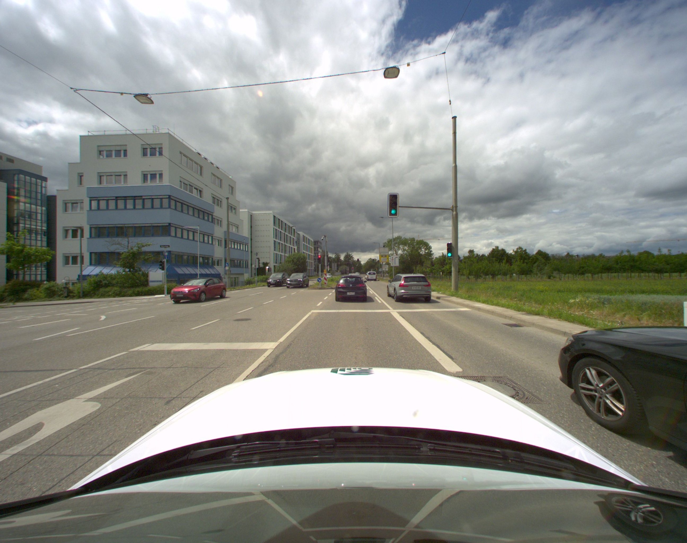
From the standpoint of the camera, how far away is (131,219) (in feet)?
112

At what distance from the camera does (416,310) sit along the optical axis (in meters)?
10.3

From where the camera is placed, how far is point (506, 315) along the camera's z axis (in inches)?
320

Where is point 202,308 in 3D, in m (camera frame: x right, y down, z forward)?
(-6.88, 1.80, 12.08)

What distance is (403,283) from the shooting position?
1293 centimetres

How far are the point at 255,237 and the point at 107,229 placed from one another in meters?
38.3

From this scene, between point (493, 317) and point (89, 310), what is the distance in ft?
63.3

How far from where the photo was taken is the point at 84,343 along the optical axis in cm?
615

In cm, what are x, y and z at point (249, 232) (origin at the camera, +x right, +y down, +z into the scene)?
(-2717, -1013, 7050)

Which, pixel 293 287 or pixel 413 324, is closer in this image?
pixel 413 324

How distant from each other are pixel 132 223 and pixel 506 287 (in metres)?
46.4

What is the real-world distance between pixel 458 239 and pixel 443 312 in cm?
741

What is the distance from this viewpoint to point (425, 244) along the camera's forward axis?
248 feet

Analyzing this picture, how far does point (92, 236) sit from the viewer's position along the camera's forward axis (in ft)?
114

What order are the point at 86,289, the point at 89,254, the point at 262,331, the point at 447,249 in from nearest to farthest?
the point at 262,331
the point at 447,249
the point at 86,289
the point at 89,254

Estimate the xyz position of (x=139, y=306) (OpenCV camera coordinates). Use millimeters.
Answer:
(-11893, 2025, 14639)

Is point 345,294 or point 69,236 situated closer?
point 345,294

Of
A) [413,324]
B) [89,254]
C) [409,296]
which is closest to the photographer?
[413,324]

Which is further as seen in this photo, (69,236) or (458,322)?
(69,236)

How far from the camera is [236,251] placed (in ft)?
171

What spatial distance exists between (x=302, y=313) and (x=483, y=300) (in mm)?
7940

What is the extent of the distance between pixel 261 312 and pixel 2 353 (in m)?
6.23

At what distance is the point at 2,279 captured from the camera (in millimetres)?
39920
